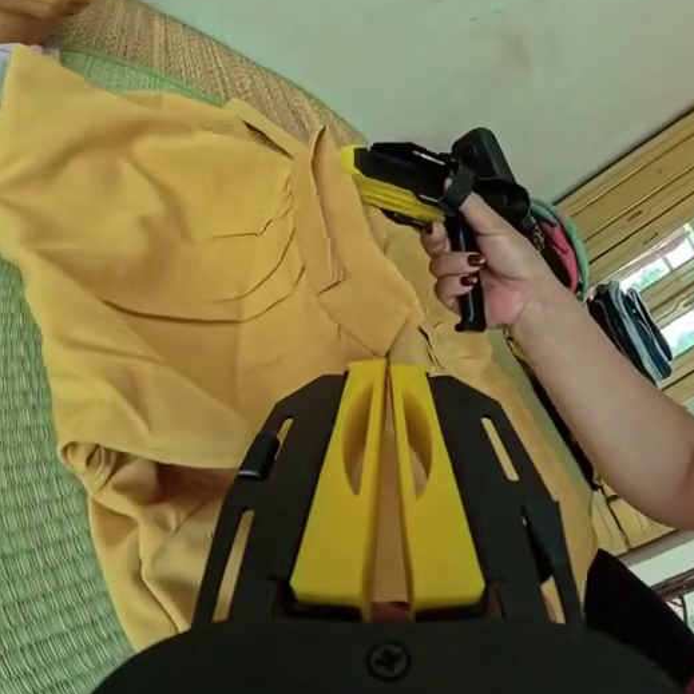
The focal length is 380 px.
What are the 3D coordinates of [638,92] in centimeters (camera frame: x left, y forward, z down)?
(-125.4, 112.9, -118.1)

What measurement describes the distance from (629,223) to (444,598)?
226.0 centimetres

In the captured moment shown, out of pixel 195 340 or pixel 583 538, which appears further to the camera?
pixel 583 538

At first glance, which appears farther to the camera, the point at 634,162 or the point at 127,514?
the point at 634,162

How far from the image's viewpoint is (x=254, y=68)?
2.031 ft

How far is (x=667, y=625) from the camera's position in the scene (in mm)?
335

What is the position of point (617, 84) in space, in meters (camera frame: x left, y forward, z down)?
(-1.050, 1.054, -1.099)

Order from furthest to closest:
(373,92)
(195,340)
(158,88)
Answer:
(373,92), (158,88), (195,340)

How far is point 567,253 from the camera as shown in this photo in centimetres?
140.8

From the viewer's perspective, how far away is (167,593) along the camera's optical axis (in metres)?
0.117

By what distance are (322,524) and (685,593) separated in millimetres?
1780

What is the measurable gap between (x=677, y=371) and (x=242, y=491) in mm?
2271

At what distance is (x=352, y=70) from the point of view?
767 mm

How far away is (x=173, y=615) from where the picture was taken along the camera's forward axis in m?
0.113

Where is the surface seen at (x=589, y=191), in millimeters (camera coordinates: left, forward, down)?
(-1331, 1737, -903)

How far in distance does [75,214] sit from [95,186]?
0.030 m

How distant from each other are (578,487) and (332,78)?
107.7cm

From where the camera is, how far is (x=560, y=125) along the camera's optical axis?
4.030 ft

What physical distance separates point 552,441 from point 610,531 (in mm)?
1654

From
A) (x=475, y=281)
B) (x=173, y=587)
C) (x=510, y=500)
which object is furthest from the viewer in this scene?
(x=475, y=281)

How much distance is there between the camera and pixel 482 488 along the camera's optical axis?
2.96 inches

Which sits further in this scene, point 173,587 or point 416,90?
point 416,90

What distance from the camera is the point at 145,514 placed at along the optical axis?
0.423 ft
